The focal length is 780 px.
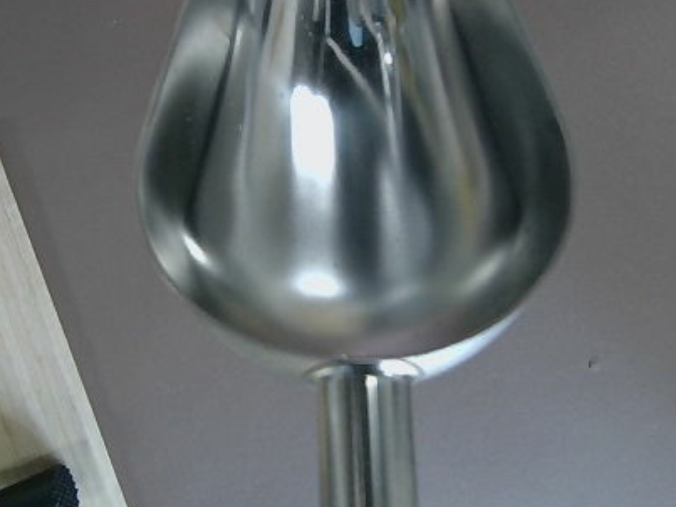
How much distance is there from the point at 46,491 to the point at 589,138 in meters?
0.325

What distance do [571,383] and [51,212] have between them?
0.967 feet

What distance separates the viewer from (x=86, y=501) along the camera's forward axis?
39.8 cm

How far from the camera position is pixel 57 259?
38.2cm

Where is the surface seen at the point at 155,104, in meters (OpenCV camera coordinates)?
(-0.038, -0.030, 0.157)

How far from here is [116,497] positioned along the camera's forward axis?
40.3 centimetres

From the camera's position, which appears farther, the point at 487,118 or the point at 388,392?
the point at 487,118

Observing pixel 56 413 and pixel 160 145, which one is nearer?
pixel 160 145

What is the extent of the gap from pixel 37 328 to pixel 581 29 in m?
0.309

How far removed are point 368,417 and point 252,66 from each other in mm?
73

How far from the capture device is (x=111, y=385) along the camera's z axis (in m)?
0.401

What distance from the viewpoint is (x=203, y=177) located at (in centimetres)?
15.0

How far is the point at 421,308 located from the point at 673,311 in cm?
34.7

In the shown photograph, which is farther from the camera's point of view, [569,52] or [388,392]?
[569,52]

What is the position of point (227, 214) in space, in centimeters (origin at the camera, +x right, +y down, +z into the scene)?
(-2.1, -0.8, 14.7)

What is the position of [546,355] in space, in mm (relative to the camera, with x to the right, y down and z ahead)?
(115, 56, 436)

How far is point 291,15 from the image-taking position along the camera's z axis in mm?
155

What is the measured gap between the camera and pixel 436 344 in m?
0.139

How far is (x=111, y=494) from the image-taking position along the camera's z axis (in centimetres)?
40.1

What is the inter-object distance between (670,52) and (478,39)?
289 millimetres

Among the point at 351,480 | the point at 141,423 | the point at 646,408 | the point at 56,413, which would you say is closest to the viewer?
the point at 351,480

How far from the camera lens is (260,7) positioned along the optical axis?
0.157m

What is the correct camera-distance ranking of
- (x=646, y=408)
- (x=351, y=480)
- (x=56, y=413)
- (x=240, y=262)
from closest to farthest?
(x=351, y=480)
(x=240, y=262)
(x=56, y=413)
(x=646, y=408)
